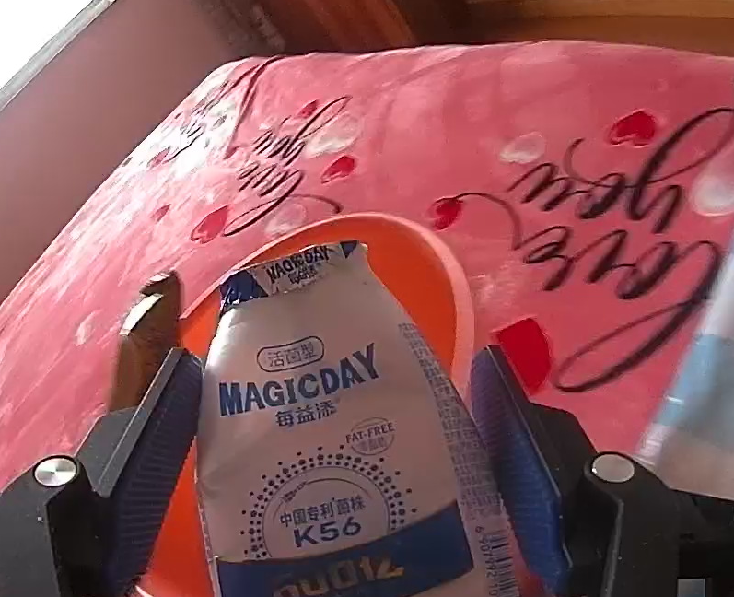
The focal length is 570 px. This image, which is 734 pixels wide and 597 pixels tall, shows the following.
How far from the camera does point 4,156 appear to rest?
2.076 meters

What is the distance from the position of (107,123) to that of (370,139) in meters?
1.992

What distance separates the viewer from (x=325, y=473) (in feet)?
0.330

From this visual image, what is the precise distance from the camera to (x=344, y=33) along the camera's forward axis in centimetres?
206.3

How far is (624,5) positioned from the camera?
4.605 feet

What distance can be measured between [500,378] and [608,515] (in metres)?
0.039

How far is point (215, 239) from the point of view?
0.866 metres

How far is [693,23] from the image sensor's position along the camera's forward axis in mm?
1259

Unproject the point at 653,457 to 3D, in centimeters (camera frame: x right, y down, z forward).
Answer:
(14.2, 8.3, 25.1)

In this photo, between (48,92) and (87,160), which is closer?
(48,92)

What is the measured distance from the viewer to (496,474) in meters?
0.100

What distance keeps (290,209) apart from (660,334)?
541 mm

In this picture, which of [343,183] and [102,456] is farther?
[343,183]

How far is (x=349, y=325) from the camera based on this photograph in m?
0.116

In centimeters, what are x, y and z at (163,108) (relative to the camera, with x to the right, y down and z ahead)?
(-94.5, -86.3, 240.4)

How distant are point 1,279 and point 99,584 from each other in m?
2.710

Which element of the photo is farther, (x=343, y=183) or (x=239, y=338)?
(x=343, y=183)

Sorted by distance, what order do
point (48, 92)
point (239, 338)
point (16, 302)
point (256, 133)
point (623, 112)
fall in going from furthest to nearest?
1. point (48, 92)
2. point (16, 302)
3. point (256, 133)
4. point (623, 112)
5. point (239, 338)

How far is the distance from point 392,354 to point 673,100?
542 mm

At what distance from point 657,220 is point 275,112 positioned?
0.808 meters

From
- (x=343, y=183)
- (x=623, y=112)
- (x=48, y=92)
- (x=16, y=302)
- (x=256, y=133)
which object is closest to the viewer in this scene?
(x=623, y=112)

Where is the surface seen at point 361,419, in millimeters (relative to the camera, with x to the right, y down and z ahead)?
(-1, 23, 105)

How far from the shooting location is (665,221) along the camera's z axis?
439 millimetres
